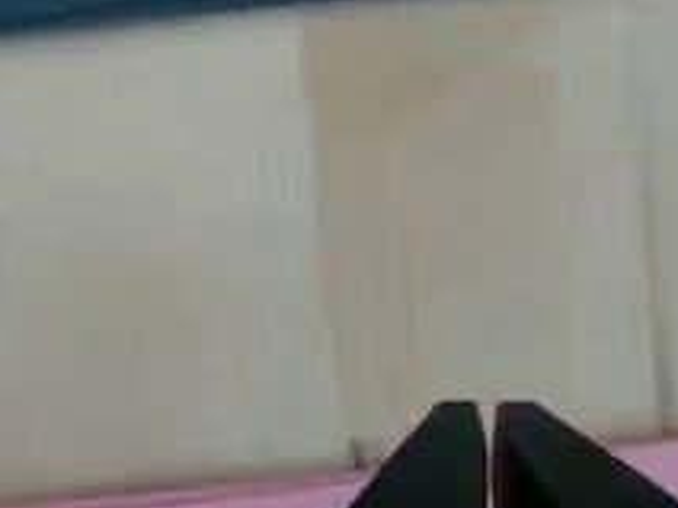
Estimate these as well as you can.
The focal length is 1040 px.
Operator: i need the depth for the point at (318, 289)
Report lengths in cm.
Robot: 13.8
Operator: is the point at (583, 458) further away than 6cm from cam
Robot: Yep.
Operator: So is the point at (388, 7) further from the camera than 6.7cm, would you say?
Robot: Yep.
